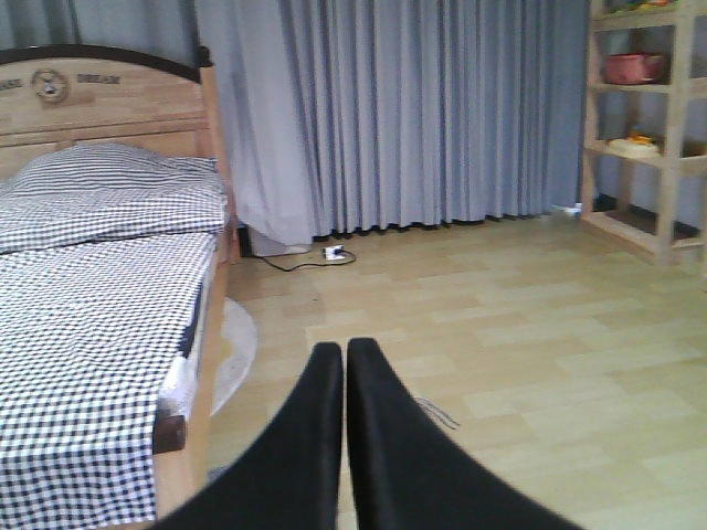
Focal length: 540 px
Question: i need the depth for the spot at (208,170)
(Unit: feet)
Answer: 9.2 ft

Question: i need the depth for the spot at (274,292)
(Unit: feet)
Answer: 8.6 ft

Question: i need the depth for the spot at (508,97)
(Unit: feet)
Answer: 10.6 ft

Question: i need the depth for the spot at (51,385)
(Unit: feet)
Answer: 3.4 ft

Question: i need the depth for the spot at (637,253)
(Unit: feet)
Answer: 9.1 ft

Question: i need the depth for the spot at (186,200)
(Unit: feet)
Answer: 6.8 ft

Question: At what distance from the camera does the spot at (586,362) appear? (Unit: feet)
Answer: 6.3 ft

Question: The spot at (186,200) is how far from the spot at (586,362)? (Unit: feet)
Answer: 5.1 ft

